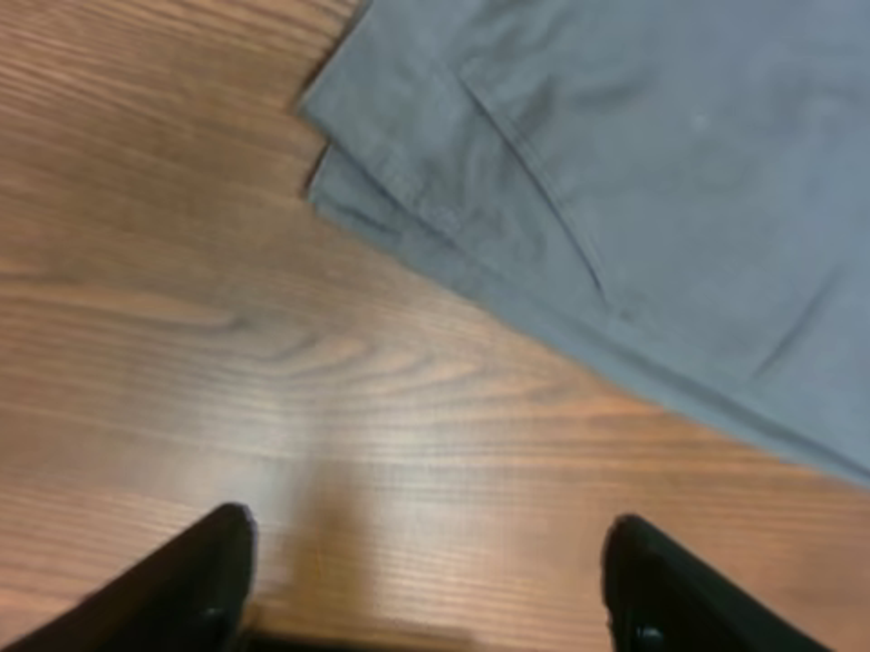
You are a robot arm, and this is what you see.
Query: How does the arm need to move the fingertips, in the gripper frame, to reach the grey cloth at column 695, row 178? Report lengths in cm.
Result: It's 13.6 centimeters to the right, 0.8 centimeters up and 23.6 centimeters forward.
